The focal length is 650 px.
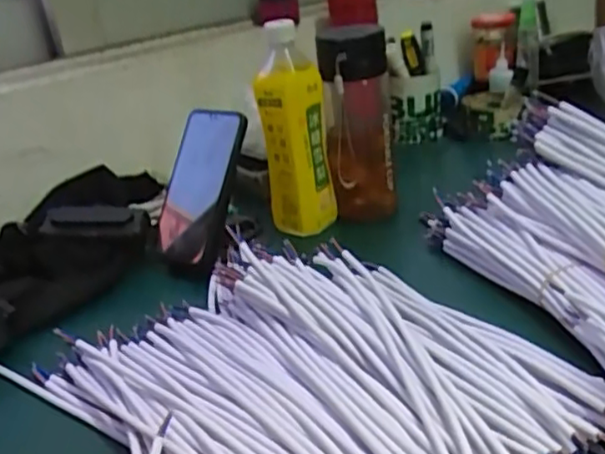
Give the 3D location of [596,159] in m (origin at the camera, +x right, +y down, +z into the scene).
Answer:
(0.253, -0.058, 0.556)

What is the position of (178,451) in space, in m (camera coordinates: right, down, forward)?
(-0.075, 0.136, 0.391)

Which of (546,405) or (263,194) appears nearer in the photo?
(546,405)

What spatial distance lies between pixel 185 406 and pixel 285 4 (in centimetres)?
47.6

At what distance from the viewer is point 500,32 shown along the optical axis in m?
0.973

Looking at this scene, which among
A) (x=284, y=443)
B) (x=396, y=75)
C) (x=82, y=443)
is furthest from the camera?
(x=396, y=75)

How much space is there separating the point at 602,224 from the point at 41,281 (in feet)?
1.624

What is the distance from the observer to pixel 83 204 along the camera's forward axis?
0.693 meters

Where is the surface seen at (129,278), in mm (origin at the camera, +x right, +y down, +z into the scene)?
(-170, 51, 636)

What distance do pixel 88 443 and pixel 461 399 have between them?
0.258 m

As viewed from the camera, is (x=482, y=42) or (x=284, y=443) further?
(x=482, y=42)

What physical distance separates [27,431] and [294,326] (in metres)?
0.212

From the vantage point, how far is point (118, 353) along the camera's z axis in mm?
504

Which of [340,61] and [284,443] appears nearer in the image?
[284,443]

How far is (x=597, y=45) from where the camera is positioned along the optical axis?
98.4cm

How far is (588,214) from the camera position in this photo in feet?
1.653

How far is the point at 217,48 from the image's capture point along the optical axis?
30.80 inches

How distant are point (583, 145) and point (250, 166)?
0.364 m

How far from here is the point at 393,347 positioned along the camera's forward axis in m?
0.449

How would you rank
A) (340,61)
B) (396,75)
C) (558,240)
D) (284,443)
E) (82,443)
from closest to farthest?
(284,443)
(82,443)
(558,240)
(340,61)
(396,75)

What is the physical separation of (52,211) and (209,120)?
0.190m

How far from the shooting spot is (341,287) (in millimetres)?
523

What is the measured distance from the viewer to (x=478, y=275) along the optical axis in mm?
581
